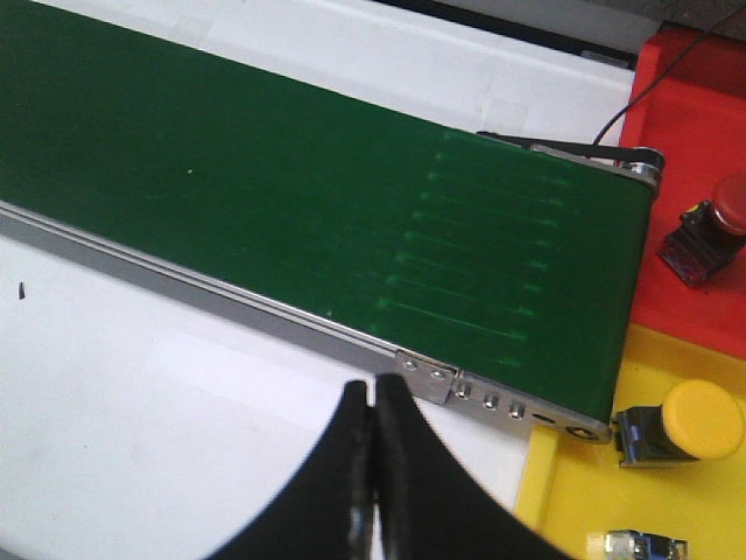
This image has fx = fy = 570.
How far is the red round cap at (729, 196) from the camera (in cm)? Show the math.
Actual span ≈ 3.1 cm
Edges: (729, 176), (729, 230)
Span in pixels = 230 - 176 = 54 px
Distance = focal length · actual span / span in pixels = 570 · 3.1 / 54 = 32.7 cm
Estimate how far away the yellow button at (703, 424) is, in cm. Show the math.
Actual span ≈ 3.6 cm
Edges: (703, 380), (703, 459)
Span in pixels = 459 - 380 = 79 px
Distance = focal length · actual span / span in pixels = 570 · 3.6 / 79 = 26.0 cm
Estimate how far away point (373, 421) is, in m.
0.094
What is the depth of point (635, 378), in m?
0.358
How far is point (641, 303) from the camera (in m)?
0.378
